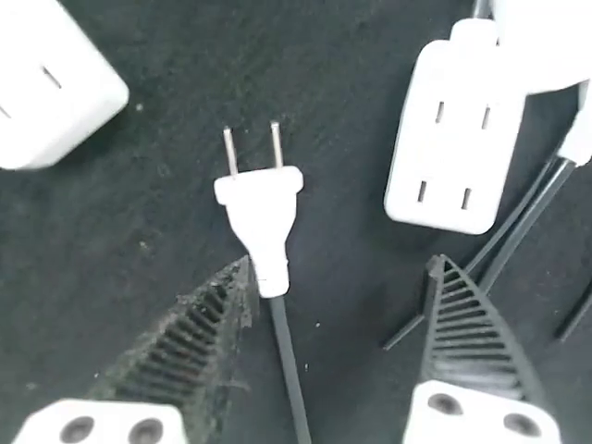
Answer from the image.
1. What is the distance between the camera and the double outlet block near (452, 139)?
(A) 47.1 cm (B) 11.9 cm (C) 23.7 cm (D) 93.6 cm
(B)
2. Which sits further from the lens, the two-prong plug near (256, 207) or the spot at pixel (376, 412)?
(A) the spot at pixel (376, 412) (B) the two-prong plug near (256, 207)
(A)
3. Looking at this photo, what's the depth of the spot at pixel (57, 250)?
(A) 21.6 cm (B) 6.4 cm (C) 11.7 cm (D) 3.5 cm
(C)
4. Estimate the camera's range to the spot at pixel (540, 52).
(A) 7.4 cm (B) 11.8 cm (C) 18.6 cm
(B)
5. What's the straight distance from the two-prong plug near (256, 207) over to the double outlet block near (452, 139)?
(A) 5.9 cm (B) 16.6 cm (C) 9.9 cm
(A)
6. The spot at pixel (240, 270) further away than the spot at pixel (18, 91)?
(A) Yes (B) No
(A)
